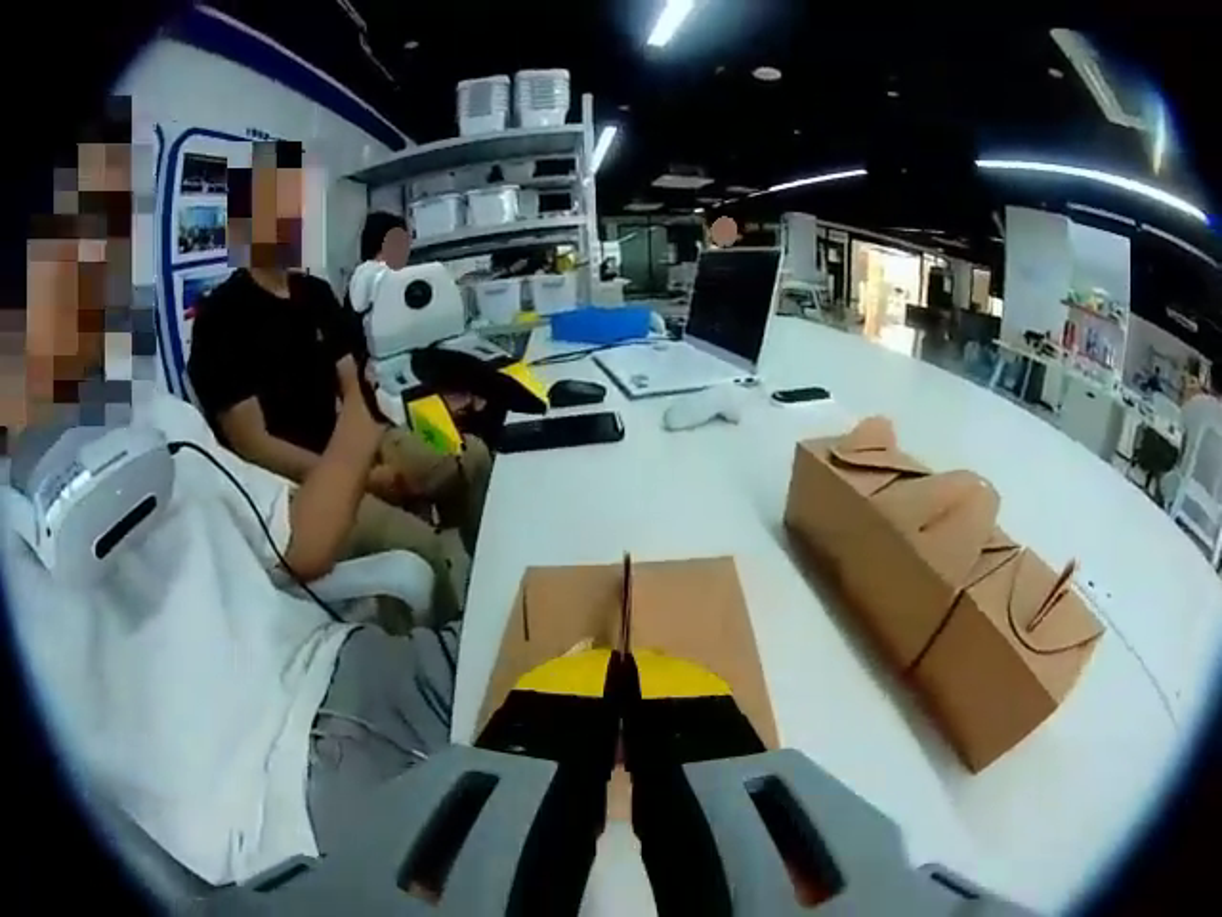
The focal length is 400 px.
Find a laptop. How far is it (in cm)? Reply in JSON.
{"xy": [736, 277], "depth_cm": 75.3}
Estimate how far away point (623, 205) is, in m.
4.996
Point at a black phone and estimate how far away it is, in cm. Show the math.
Pixel: (583, 428)
Opposite edges: (498, 439), (621, 425)
Apparent size = sqrt((621 - 498)^2 + (439 - 425)^2) = 124 px
True size ≈ 17.2 cm
Distance = focal length * true size / apparent size = 400 * 17.2 / 124 = 55.5 cm
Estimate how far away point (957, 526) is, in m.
0.177
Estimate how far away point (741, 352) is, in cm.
73.5
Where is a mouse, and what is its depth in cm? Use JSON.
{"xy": [566, 392], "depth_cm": 64.9}
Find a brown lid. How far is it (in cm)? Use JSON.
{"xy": [944, 511], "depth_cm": 19.1}
